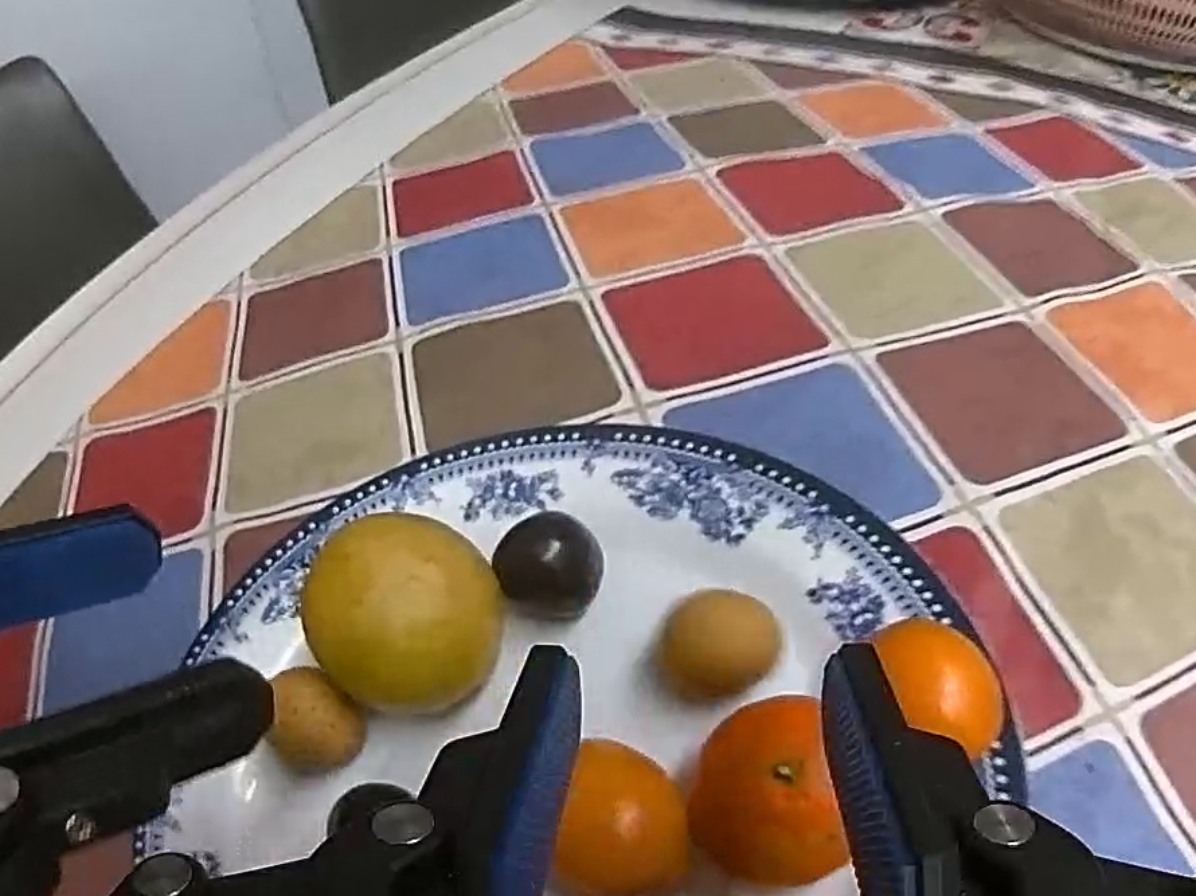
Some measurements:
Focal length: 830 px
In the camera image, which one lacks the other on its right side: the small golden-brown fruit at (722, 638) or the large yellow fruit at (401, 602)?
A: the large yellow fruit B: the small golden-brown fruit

B

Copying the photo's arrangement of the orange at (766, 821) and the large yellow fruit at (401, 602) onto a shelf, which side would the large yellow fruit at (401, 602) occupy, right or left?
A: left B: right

A

